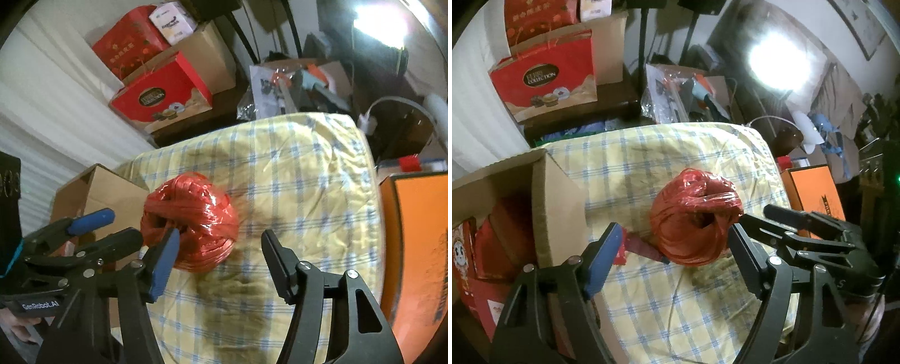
Tell me the distance between the camera and the ball at pixel (193, 221). Use a full sentence.
=> From the lens, the ball at pixel (193, 221) is about 0.129 m away.
Compare the depth of the spot at pixel (329, 233) and the spot at pixel (349, 279). Which is farther? Use a full sentence.
=> Of the spot at pixel (329, 233) and the spot at pixel (349, 279), the more distant from the viewpoint is the spot at pixel (329, 233).
Is the spot at pixel (175, 188) less than 0.3 m away from where the picture was taken?
=> Yes
I'd like the distance from the camera to the spot at pixel (259, 61). Use a full sentence.
=> The spot at pixel (259, 61) appears at a camera distance of 0.621 m.
Please tell me the depth of the spot at pixel (183, 204) as seen from the camera. Use a full sentence.
=> The distance from the camera to the spot at pixel (183, 204) is 0.136 m.
